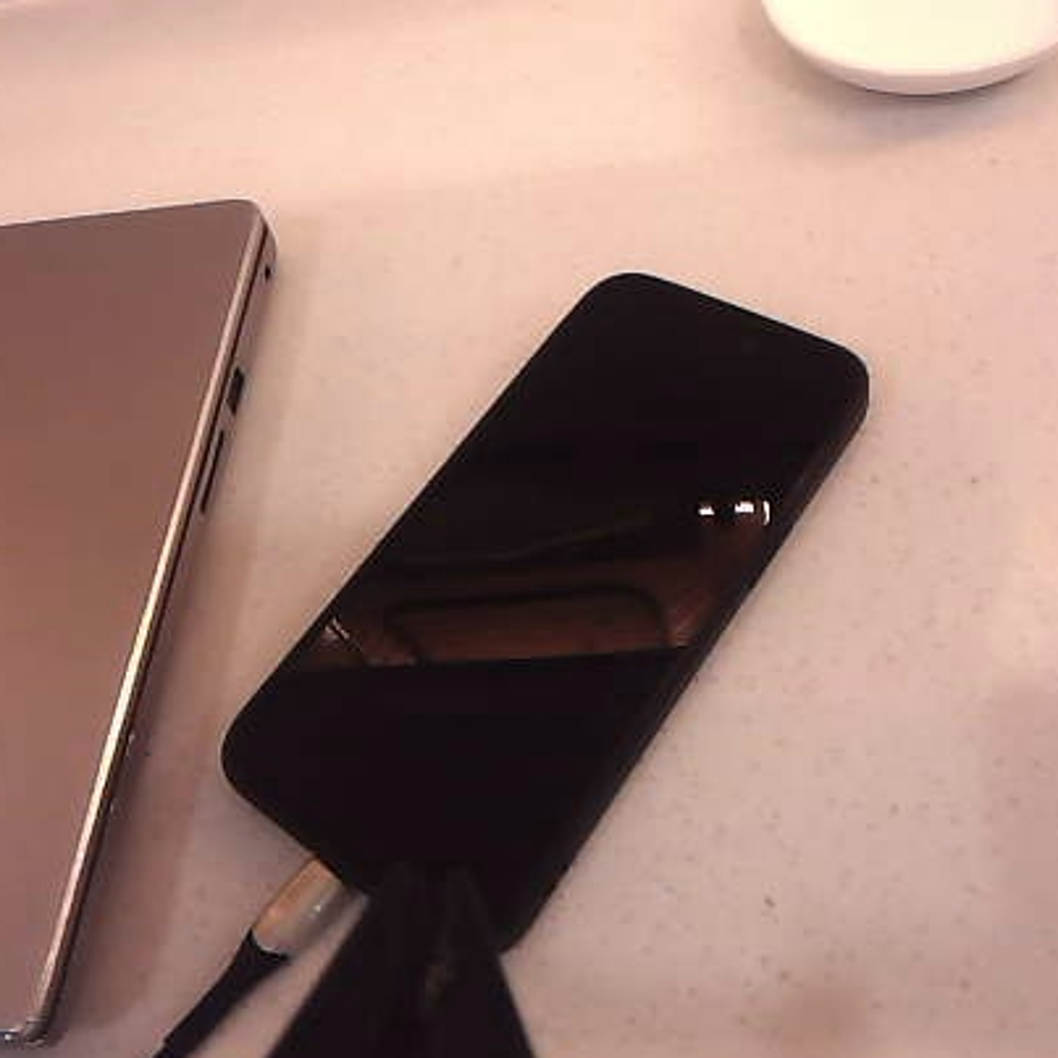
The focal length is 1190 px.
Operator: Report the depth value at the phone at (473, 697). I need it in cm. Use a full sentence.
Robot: The camera sees the phone at (473, 697) at a depth of 25.5 centimetres.
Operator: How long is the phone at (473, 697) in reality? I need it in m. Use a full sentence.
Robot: The object referred to as the phone at (473, 697) is roughly 0.163 metres long.
